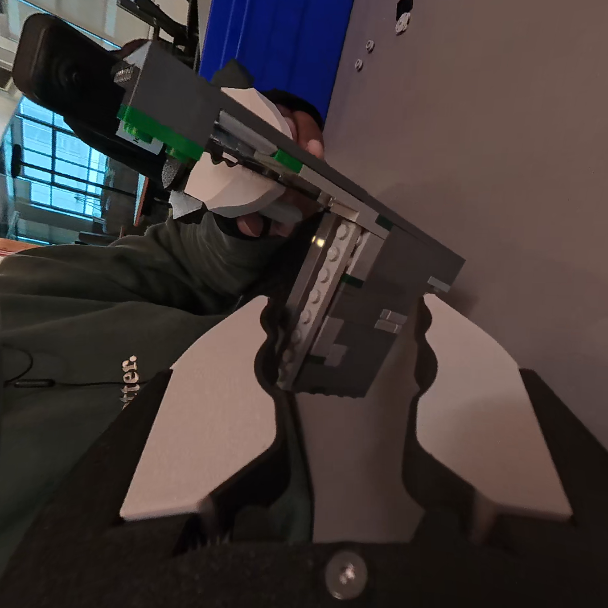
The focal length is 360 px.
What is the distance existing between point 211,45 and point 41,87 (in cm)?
36.8

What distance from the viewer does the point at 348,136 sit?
0.346 meters

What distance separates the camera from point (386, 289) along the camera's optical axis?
0.453ft

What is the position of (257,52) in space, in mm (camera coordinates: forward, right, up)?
(341, -38, 222)

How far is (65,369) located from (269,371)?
0.289 m

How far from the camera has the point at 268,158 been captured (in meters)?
0.106

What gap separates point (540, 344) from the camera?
0.155 meters

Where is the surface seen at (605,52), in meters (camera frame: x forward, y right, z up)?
(0.154, 0.138, 0.114)

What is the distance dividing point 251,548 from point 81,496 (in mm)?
35

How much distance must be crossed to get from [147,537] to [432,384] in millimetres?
63

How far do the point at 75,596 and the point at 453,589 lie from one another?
5.3cm

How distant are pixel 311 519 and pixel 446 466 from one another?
0.274 meters

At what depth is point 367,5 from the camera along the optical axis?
0.356 meters

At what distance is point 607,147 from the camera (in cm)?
14.6

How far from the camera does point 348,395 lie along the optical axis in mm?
153

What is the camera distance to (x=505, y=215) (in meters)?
0.185

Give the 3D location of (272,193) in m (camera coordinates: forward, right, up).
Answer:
(0.169, -0.012, 0.049)

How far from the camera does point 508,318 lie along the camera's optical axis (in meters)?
0.172
